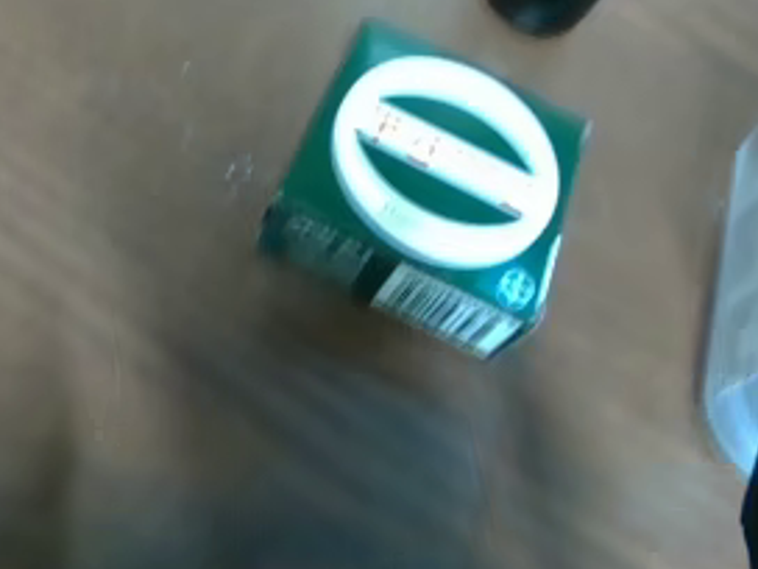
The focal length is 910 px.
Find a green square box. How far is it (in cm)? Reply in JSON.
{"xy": [416, 213], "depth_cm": 20.4}
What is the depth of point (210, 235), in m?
0.217
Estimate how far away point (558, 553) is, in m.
0.198
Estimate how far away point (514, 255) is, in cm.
20.5
